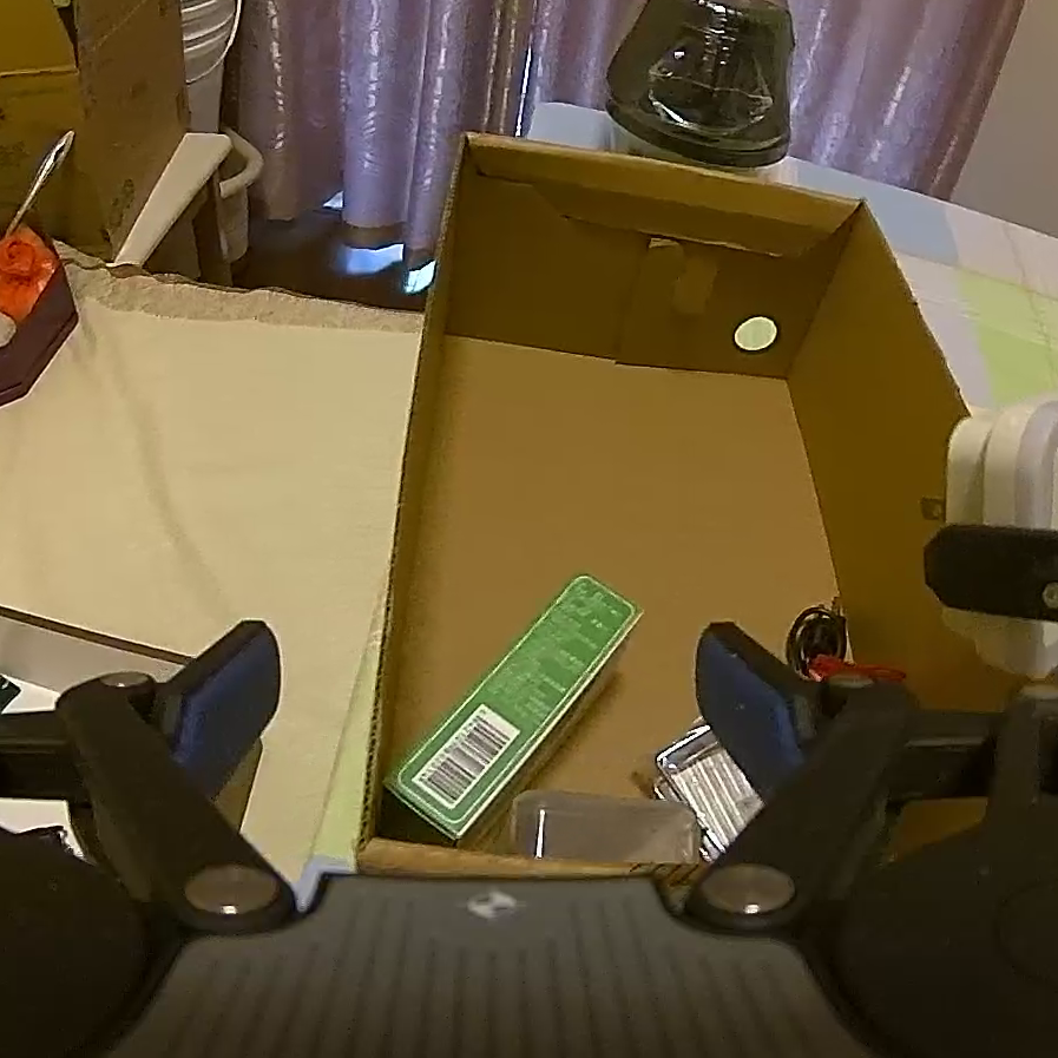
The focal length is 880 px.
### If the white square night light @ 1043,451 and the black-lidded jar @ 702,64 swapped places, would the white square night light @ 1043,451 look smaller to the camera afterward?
Yes

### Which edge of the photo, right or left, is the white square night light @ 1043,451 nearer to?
Right

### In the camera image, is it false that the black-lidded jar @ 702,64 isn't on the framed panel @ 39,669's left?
No

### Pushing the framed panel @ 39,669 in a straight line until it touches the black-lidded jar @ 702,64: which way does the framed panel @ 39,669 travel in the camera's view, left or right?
Right

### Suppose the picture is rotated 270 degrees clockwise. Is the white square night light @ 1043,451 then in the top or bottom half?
Top

